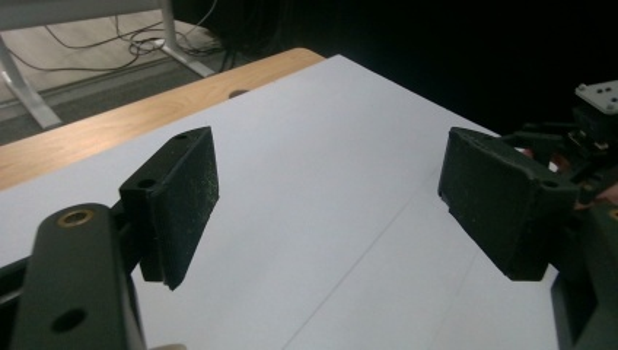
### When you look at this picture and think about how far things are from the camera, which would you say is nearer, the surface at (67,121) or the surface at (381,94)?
the surface at (381,94)

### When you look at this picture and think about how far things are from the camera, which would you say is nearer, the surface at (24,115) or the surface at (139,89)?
the surface at (24,115)

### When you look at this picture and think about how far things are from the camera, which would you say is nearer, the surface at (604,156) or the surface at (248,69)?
the surface at (604,156)

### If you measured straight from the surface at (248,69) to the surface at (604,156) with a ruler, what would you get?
54.2 centimeters

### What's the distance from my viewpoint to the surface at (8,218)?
28.7 centimeters

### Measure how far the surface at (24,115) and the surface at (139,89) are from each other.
49.7 centimeters

